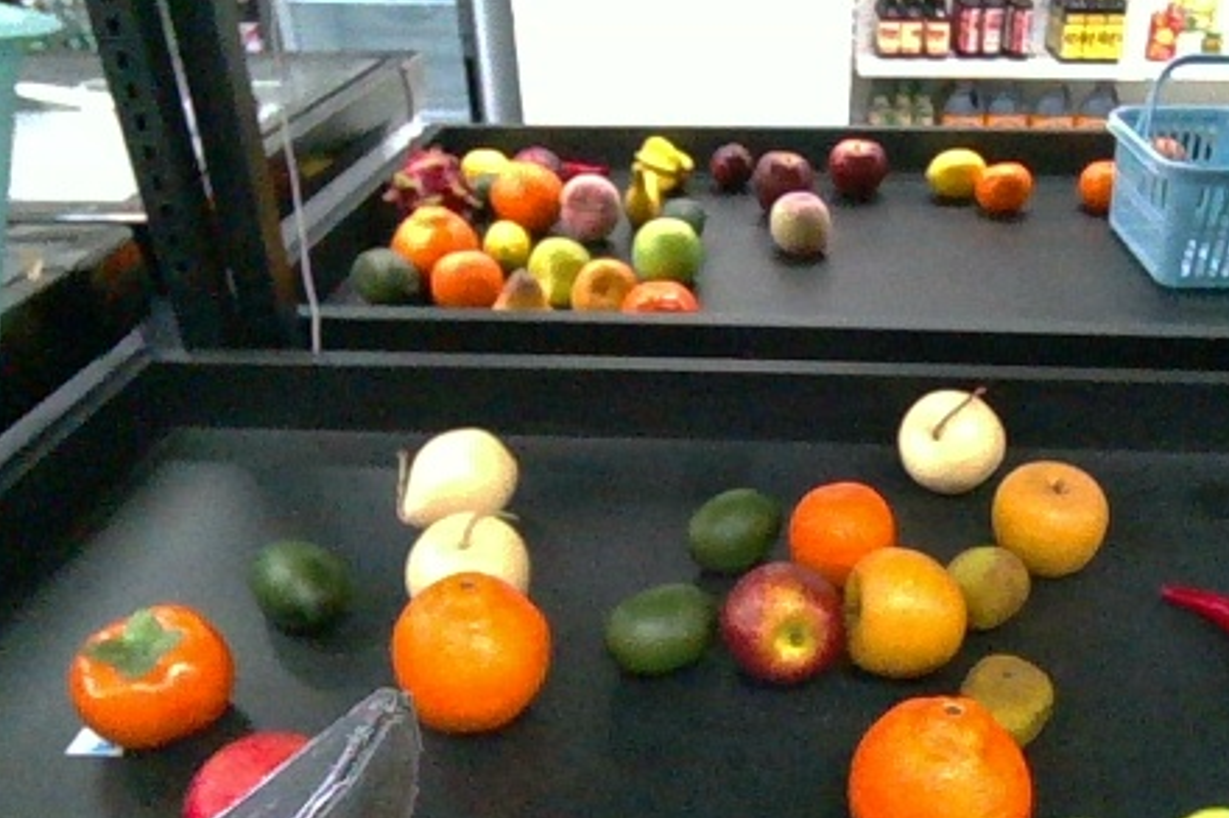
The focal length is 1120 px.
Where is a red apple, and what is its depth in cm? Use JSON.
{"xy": [780, 612], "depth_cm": 69.5}
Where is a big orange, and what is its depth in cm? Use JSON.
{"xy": [942, 777], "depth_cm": 56.3}
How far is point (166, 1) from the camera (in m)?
0.87
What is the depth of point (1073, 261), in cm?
139.2
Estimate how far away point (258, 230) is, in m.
0.97
